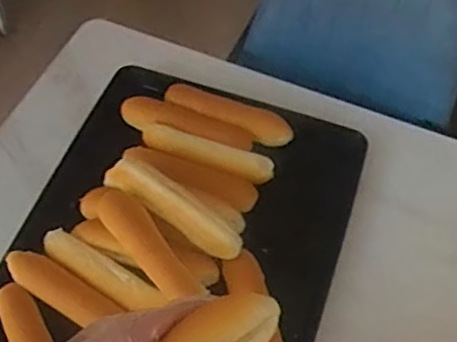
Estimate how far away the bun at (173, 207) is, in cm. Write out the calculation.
Edge pixels: (114, 164), (241, 251)
Physical size ≈ 19.2 cm
Size in the image = √((241 − 114)² + (251 − 164)²) = 154 px
Focal length ≈ 610 px
Distance from the camera = focal length × physical size / size in the image = 610 × 19.2 / 154 = 76.1 cm
